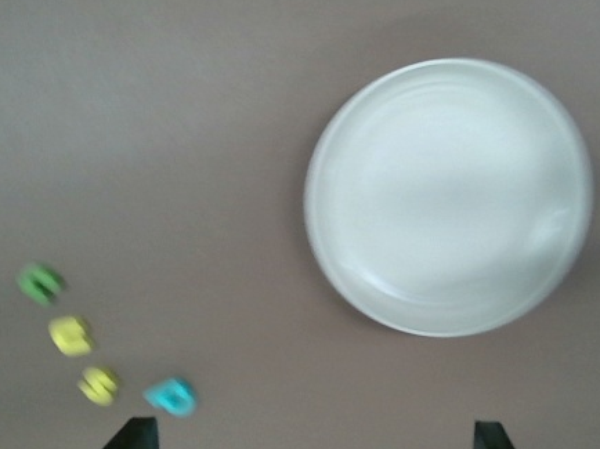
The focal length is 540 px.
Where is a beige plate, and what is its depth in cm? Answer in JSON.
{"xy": [448, 195], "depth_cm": 39.5}
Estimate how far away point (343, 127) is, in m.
0.369
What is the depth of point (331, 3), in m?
0.369
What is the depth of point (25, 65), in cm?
37.4
